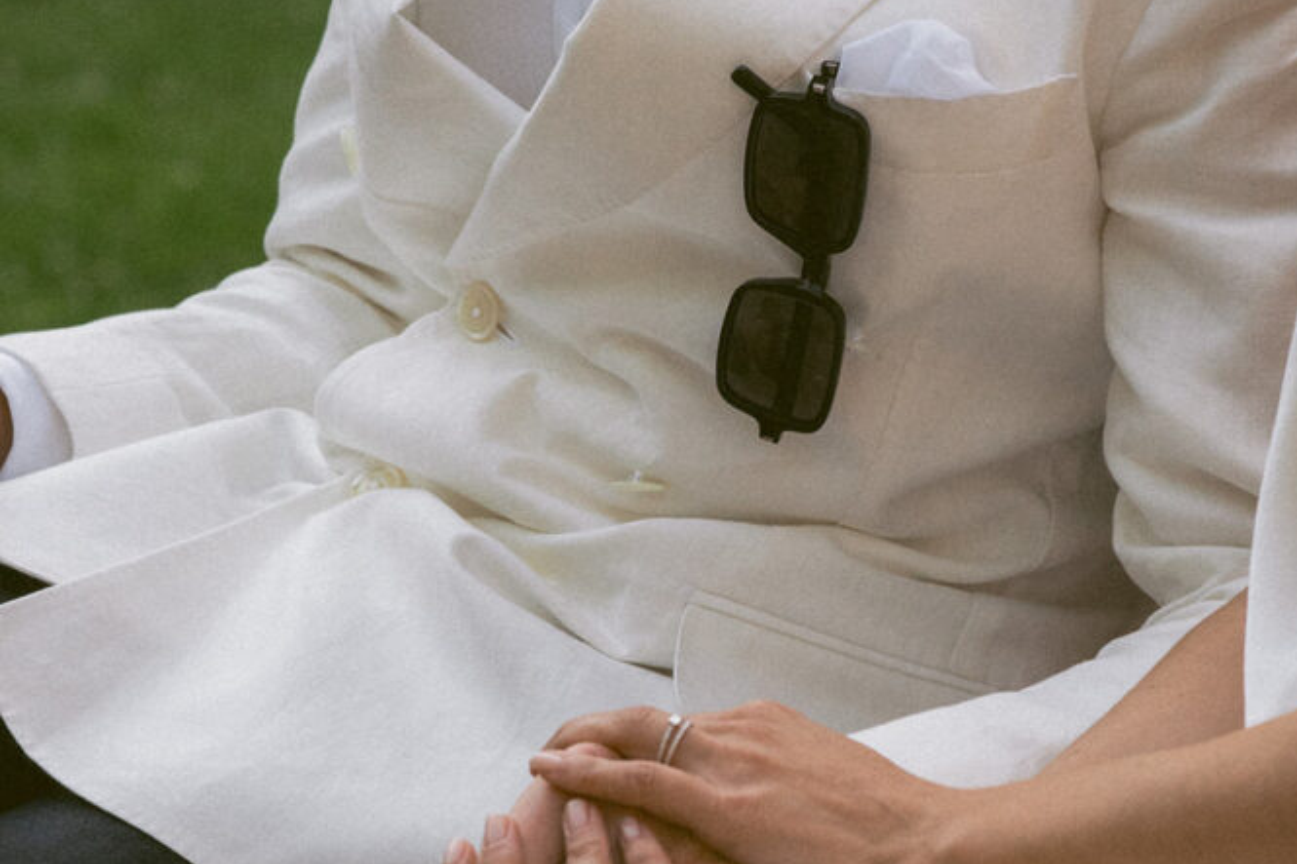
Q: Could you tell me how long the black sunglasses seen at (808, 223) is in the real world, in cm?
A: 14.3
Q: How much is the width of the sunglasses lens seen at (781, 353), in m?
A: 0.047
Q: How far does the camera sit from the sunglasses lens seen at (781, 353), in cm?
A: 159.4
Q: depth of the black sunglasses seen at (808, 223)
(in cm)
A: 158.2
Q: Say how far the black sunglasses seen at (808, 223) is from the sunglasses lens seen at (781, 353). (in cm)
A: 5.1
